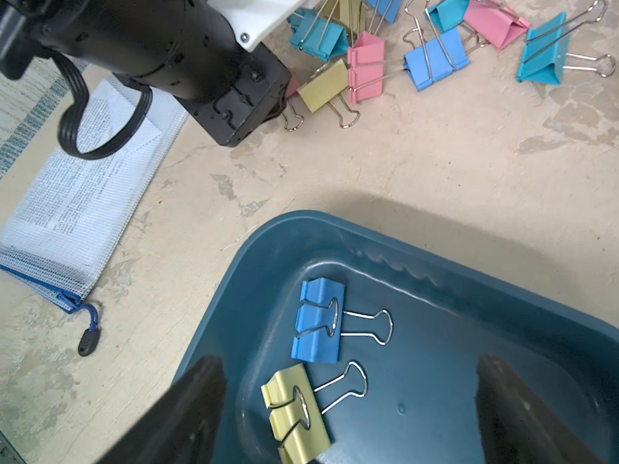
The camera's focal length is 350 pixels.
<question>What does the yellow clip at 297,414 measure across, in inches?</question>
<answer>1.3</answer>
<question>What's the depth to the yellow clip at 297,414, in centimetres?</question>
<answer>21.7</answer>
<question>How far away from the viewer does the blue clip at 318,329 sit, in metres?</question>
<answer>0.234</answer>
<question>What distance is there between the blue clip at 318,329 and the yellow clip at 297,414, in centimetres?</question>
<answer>4.8</answer>
